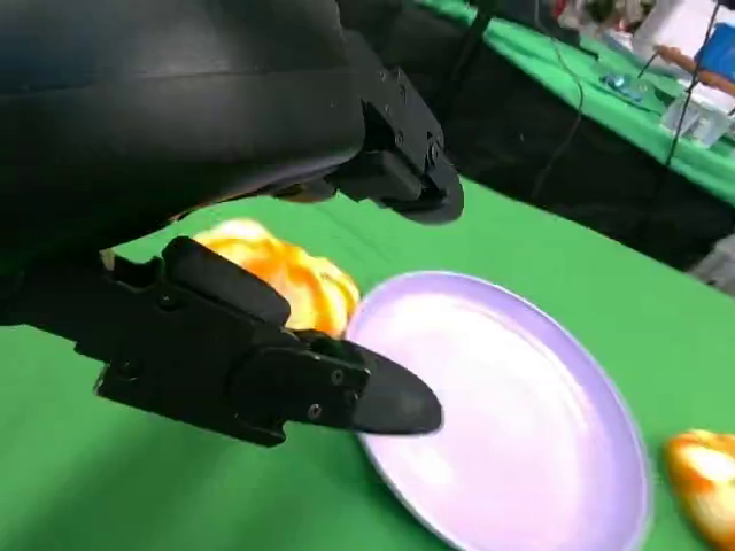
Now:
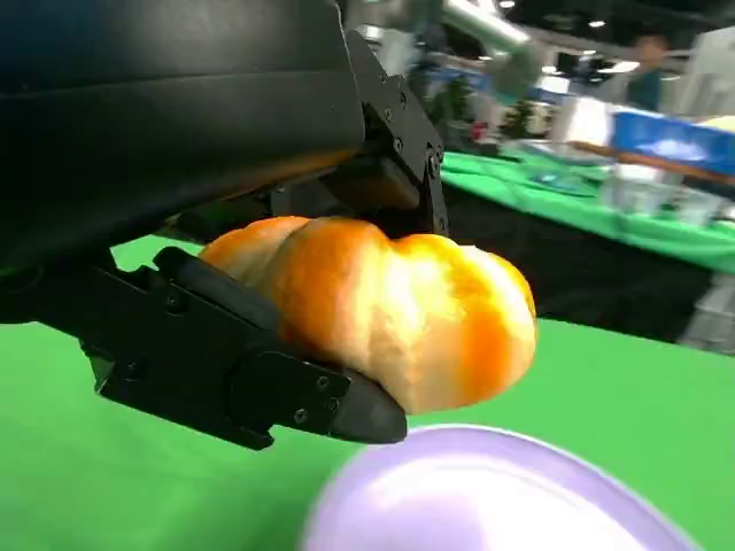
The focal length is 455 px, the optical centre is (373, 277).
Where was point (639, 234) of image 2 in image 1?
[689, 164]
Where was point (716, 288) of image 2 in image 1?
out of view
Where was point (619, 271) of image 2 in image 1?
[653, 194]
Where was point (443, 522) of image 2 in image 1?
[446, 342]
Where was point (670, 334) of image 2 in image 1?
[679, 263]
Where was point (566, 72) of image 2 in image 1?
out of view
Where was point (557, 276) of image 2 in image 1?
[592, 185]
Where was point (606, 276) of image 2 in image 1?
[639, 196]
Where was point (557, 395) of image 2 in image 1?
[557, 282]
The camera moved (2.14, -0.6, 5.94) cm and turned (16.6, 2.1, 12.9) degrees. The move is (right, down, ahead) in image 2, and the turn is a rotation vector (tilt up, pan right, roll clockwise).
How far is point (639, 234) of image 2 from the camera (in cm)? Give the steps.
Match in image 1: (689, 164)
Lens distortion: small
Without the rotation = (689, 164) rotated by (-16.6, -2.1, -12.9) degrees = (634, 237)
Parallax in x = 634 - 639 = -5 px, too small to triangulate
Depth by eye ≈ 81.6 cm
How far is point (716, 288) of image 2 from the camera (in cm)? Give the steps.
Match in image 1: out of view, so can't triangulate
Depth by eye ≈ 84.0 cm
